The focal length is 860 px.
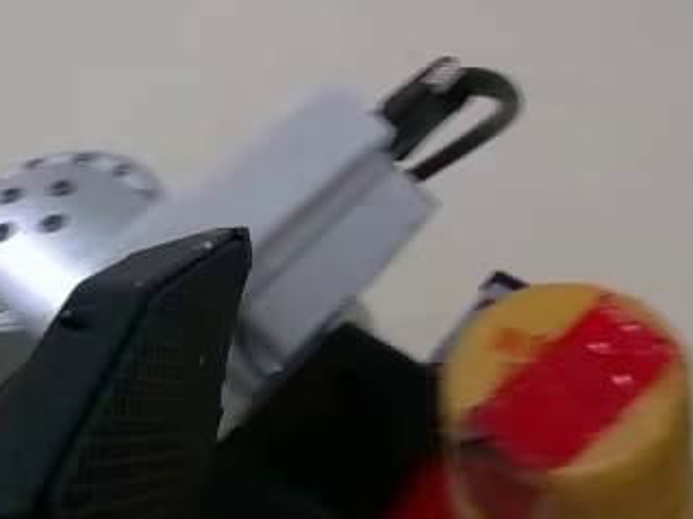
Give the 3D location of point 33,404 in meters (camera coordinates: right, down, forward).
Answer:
(-0.023, 0.011, 0.069)

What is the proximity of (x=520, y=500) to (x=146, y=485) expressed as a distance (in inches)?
1.53

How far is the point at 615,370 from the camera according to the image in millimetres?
94

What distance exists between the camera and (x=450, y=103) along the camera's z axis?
0.15 metres

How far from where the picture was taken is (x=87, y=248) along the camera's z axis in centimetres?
19.7

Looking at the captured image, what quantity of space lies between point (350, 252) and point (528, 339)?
39 mm

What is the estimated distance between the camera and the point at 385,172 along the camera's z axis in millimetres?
137

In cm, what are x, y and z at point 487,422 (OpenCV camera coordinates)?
(1.5, 1.8, 9.4)

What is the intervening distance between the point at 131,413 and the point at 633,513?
0.05 m

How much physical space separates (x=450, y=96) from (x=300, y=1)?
40.7 centimetres

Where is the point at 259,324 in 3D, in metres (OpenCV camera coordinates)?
(-0.013, 0.010, 0.136)

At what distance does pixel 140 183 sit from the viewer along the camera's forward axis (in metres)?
0.21

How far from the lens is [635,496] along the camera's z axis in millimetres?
91

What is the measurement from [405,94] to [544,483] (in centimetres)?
8.5

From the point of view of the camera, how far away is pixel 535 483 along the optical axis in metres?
0.09

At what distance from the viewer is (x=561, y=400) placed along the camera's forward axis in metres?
0.09

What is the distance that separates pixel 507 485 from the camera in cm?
9.2
